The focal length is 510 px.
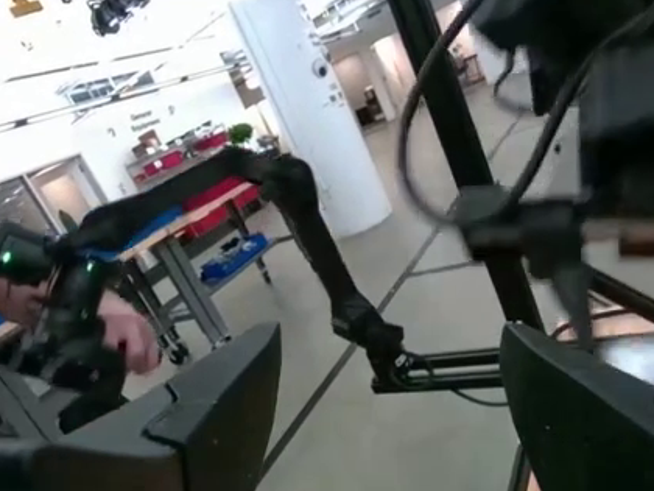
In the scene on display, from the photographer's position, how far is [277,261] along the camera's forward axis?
16.703 feet

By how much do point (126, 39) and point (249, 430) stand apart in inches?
232.32

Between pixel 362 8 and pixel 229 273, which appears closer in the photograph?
pixel 229 273

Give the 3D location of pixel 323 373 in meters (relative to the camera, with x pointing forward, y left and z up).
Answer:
(2.786, 0.020, -0.707)

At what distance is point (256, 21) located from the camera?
416.6 centimetres

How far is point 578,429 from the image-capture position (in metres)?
0.07

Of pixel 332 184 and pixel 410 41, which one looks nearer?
pixel 410 41

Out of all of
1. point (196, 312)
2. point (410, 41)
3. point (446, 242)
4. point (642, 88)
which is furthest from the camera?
point (446, 242)

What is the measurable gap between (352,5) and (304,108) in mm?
1547

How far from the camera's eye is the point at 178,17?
532.1 cm

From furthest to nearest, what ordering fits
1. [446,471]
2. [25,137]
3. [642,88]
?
[25,137], [446,471], [642,88]

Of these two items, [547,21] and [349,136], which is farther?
[349,136]

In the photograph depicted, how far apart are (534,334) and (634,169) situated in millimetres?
170

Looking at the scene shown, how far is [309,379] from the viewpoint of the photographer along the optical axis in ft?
9.12

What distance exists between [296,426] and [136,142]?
13.245 feet

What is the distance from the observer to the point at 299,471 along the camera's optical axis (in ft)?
6.91

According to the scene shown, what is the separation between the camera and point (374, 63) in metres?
5.49

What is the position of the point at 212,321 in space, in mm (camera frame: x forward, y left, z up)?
(3499, 786, -527)

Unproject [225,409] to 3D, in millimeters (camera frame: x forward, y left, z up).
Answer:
(72, 15, -23)

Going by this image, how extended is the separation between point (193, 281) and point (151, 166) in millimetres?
2509

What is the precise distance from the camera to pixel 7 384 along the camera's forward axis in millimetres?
2521

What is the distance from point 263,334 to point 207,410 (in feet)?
0.10

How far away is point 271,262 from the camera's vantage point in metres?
5.11
